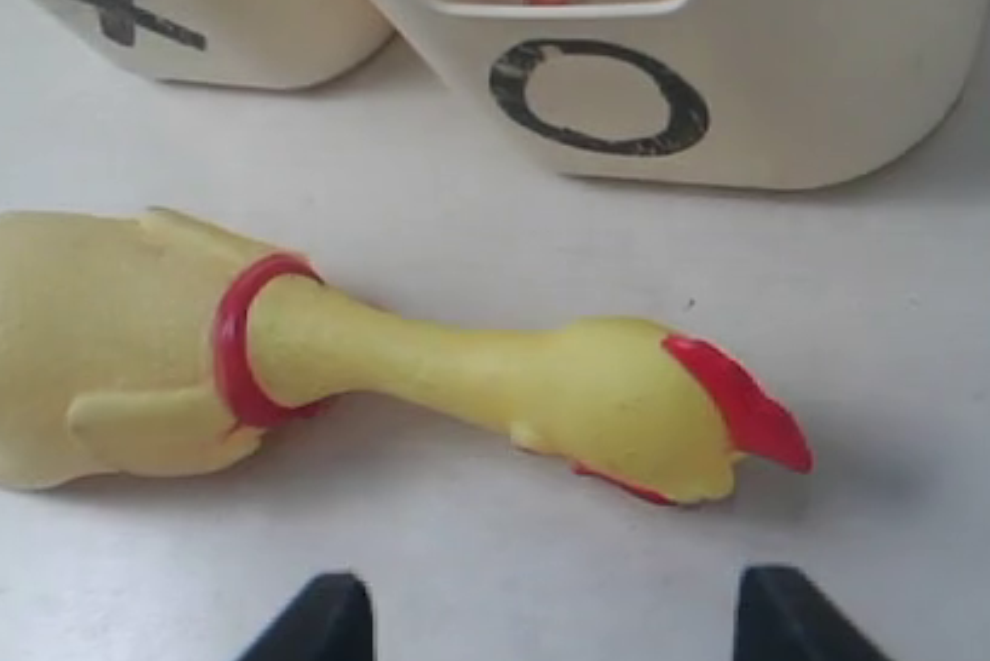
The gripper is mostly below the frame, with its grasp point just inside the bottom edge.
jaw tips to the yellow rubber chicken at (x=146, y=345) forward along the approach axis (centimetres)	21.9
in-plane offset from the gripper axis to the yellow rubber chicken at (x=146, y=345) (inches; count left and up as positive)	4.4, -2.0
